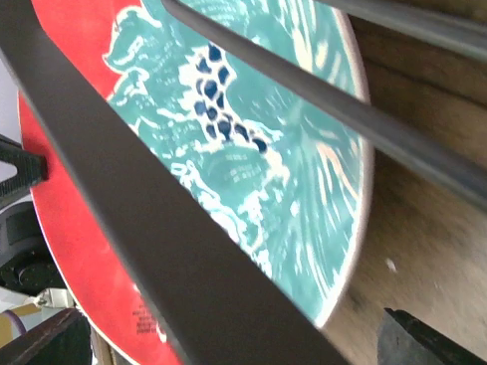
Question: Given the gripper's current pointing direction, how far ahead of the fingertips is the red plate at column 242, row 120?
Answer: 7.4 centimeters

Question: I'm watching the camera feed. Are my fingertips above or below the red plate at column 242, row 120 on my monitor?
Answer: below

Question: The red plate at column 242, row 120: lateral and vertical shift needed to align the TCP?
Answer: 0.2 centimeters to the right and 3.2 centimeters up

